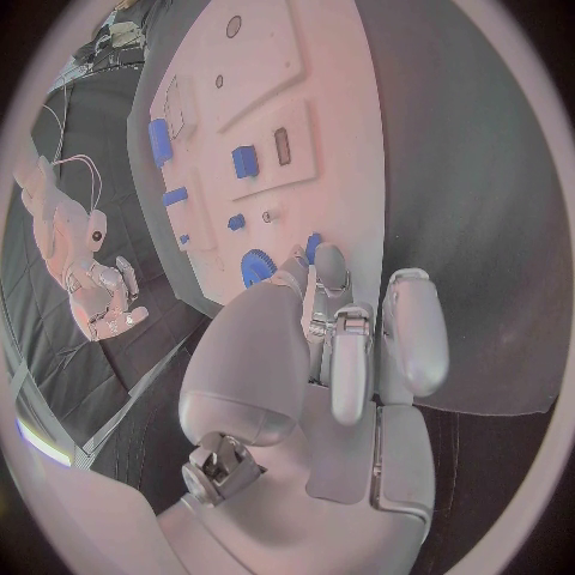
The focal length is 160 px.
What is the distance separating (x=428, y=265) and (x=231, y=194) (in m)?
0.208

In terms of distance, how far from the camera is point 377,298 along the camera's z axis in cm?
13.9

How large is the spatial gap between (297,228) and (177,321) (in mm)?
1433

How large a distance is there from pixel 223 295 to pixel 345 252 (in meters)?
0.255

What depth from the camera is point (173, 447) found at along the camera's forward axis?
20.18 inches

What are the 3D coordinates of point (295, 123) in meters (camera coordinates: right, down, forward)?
(0.004, -0.103, 0.101)

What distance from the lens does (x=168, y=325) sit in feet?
3.610

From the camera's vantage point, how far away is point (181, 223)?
26.4 centimetres

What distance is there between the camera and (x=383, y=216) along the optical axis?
4.23 inches

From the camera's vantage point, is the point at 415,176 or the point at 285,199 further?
the point at 285,199

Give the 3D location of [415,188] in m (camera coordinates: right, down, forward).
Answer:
(0.091, -0.059, 0.088)

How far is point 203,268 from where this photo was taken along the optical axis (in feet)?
1.042

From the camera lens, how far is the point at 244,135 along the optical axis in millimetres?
127

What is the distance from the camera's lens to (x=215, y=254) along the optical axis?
10.35 inches

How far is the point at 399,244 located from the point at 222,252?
240mm

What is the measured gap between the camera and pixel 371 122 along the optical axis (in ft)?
0.265

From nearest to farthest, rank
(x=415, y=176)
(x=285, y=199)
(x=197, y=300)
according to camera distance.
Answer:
(x=415, y=176)
(x=285, y=199)
(x=197, y=300)

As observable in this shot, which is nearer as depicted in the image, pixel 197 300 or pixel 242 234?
pixel 242 234

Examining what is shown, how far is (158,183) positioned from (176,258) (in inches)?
7.11

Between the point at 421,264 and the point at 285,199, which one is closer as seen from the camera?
the point at 421,264

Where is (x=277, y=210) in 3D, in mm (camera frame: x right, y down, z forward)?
(-13, -65, 157)

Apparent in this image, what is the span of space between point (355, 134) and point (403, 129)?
1.38 inches

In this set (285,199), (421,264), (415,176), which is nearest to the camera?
(415,176)
